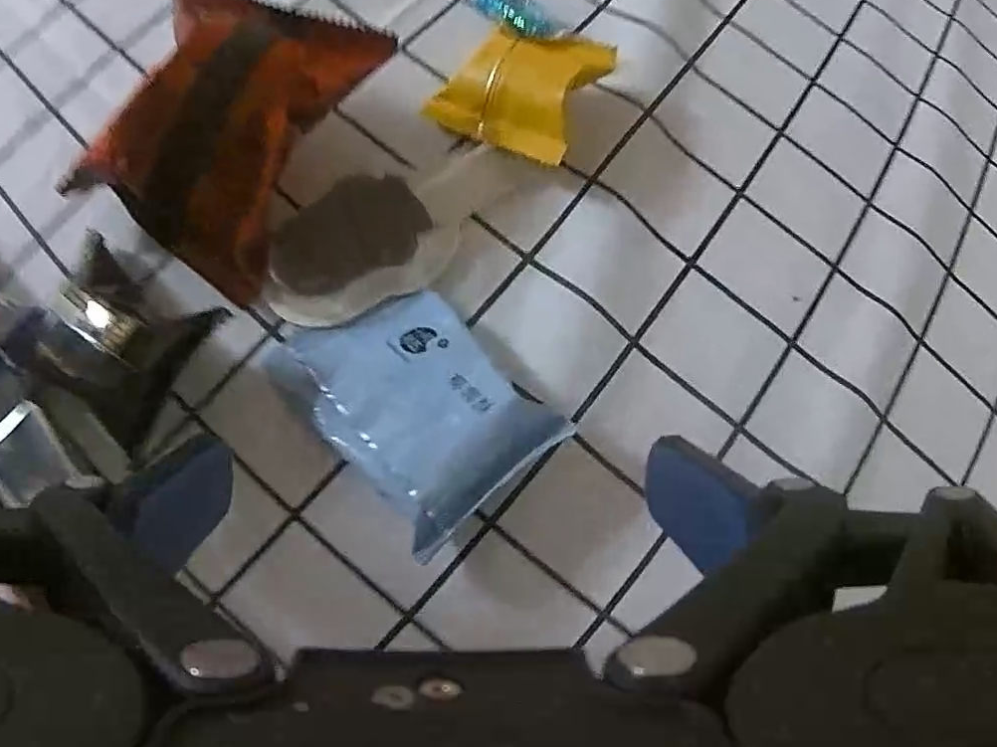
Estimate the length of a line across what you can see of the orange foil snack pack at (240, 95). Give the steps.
Actual size ~ 8.9 cm
Endpoints: (158, 242), (287, 12)
Size in pixels = sqrt((287 - 158)**2 + (242 - 12)**2) = 264 px
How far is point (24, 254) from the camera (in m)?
0.252
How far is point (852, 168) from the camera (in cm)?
27.6
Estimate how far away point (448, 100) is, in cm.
27.1
